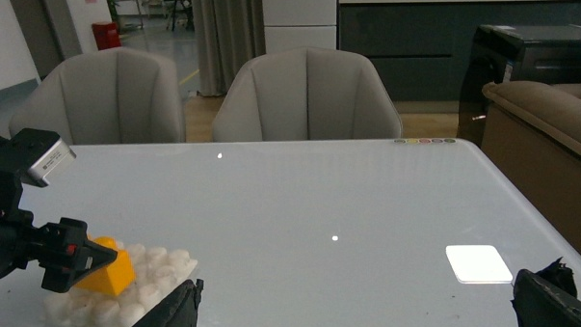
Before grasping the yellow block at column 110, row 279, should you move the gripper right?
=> No
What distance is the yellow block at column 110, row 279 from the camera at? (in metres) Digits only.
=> 0.396
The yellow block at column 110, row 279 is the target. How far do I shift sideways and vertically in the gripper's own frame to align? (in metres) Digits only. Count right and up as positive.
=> (-0.215, -0.203)
